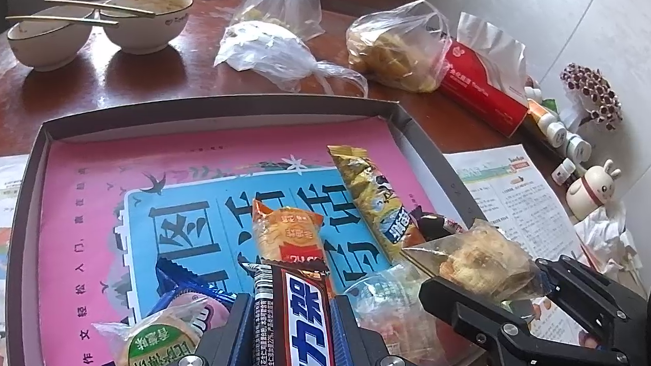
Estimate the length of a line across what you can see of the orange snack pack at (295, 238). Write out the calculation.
Physical size ~ 3.7 cm
Edges: (252, 229), (322, 244)
Size in the image = sqrt((322 - 252)**2 + (244 - 229)**2) = 72 px
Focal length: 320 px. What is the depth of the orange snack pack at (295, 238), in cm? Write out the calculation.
Depth = focal length * physical size / size in the image = 320 * 3.7 / 72 = 16.4 cm
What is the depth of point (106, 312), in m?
0.139
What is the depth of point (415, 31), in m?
0.352
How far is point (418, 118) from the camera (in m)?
0.359
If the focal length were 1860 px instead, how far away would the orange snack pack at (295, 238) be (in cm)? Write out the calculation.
Depth = focal length * physical size / size in the image = 1860 * 3.7 / 72 = 95.6 cm
